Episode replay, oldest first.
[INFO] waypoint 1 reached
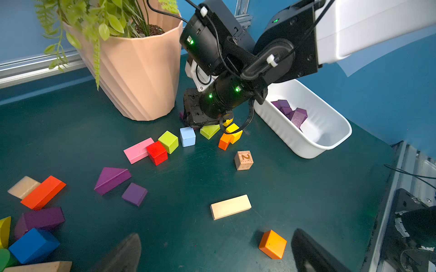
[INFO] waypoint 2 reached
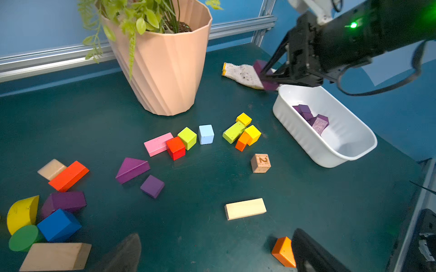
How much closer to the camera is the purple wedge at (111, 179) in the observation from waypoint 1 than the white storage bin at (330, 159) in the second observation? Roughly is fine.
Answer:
3 in
